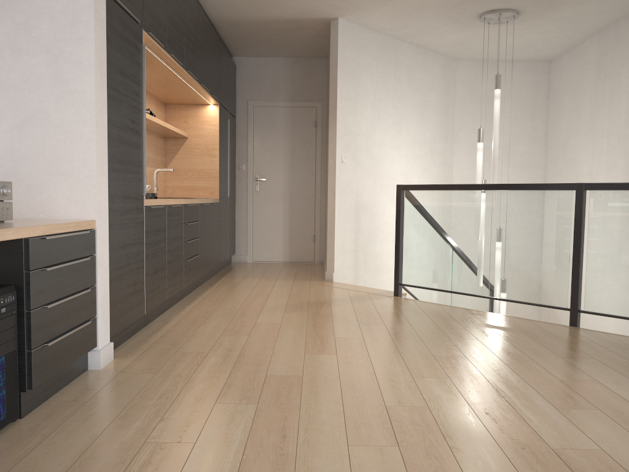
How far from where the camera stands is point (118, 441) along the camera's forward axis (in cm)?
193

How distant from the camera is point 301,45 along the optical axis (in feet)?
21.5

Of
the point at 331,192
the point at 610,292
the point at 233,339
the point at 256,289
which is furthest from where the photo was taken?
the point at 331,192

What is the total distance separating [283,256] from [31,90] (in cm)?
485

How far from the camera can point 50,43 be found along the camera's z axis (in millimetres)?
2630

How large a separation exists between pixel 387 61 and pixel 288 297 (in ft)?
9.90

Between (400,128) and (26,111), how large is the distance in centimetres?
447

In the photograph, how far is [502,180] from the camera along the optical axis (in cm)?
721

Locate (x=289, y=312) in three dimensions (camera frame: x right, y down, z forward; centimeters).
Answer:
(-19, 58, 415)

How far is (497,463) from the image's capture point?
1815 millimetres

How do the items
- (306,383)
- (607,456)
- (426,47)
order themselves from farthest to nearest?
(426,47) → (306,383) → (607,456)

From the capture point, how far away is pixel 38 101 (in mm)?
2649

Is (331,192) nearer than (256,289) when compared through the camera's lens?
No

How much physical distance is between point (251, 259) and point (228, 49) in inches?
106

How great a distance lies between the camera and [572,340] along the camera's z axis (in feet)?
11.2

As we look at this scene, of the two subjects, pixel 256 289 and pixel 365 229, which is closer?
pixel 256 289

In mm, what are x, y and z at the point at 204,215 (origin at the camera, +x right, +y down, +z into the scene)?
(-1062, -198, 5249)

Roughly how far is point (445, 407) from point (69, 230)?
1798mm

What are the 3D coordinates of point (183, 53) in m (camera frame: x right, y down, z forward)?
(-1.05, -1.46, 4.35)

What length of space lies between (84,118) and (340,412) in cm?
183

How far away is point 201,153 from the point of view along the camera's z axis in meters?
5.99

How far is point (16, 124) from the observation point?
2.66 m
